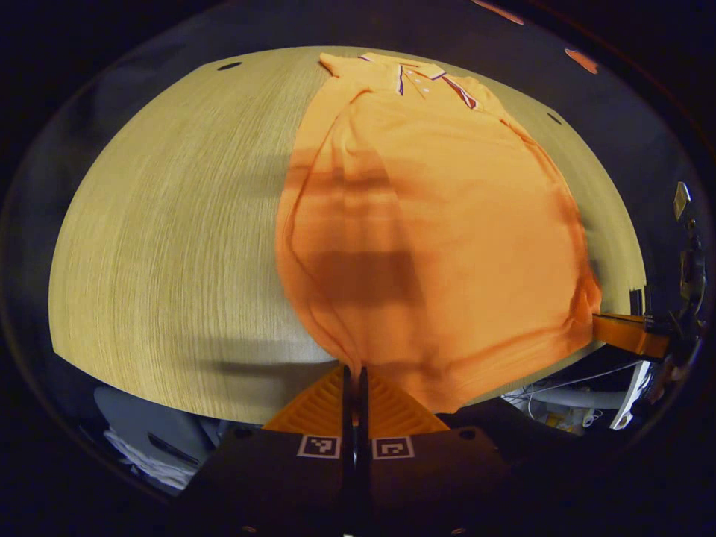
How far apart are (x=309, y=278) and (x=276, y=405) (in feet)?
0.34

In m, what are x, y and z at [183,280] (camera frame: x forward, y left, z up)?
(0.142, 0.129, -0.009)

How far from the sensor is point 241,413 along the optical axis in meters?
0.12

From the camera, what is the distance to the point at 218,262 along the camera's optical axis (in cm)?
15.0

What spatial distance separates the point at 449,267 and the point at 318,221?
0.335 feet

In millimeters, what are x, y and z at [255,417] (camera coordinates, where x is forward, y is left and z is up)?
(124, 71, -117)

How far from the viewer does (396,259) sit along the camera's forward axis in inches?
6.41

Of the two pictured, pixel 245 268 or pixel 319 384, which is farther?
pixel 245 268

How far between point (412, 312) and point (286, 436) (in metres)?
0.12

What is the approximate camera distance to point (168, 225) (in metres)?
0.15

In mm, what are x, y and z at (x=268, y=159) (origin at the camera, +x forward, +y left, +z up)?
(180, 79, 110)

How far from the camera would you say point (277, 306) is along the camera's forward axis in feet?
0.48

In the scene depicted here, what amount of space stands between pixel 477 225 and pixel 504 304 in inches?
3.04

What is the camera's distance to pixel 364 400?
102 millimetres

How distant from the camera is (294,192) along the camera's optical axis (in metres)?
0.17

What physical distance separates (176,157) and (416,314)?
28.9 centimetres

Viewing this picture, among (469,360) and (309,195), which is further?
(309,195)

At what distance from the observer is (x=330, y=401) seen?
101mm

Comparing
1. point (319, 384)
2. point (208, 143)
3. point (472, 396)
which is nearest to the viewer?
point (319, 384)

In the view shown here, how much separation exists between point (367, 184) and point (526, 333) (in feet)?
0.63

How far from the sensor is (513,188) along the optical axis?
0.663ft

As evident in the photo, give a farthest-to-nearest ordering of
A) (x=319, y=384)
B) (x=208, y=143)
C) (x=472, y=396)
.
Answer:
(x=208, y=143), (x=472, y=396), (x=319, y=384)

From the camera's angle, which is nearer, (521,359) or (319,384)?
(319,384)
